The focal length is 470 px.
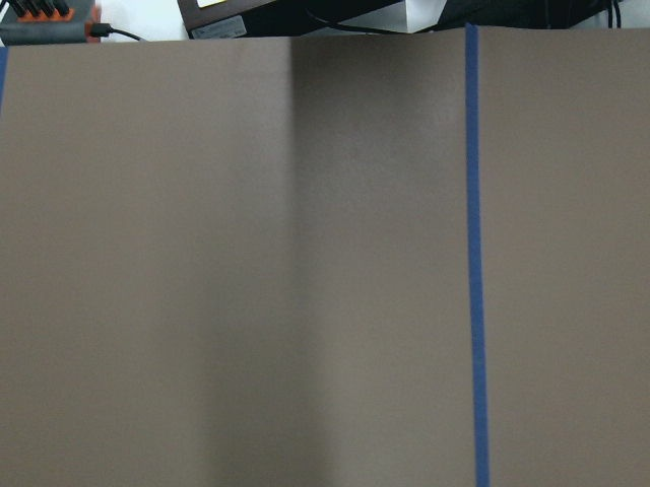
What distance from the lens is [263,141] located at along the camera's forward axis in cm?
38.5

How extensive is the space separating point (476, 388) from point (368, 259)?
12.5 centimetres

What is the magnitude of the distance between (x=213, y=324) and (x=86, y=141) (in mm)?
188

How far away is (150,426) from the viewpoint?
35.5 cm

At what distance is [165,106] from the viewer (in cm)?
39.3

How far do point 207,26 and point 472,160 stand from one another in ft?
0.879

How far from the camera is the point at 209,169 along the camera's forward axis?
1.258 ft

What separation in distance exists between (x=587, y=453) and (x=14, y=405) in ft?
1.419

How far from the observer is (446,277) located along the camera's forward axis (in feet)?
1.191

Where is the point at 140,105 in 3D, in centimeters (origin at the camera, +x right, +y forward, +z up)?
(-15.6, 39.4, 11.5)

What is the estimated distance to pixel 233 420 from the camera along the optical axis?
1.159ft

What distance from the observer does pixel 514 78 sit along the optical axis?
0.384 metres

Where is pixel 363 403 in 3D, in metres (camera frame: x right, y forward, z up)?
(0.028, 0.351, -0.121)

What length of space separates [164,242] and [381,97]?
0.212 metres

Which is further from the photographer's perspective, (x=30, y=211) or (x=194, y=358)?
(x=30, y=211)

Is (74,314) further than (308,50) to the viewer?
No

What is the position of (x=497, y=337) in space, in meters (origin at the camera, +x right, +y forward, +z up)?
(0.129, 0.355, -0.072)

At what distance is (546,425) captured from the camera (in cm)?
34.4

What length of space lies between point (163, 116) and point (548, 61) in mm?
322

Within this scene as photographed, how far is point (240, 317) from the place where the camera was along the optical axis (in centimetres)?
36.5
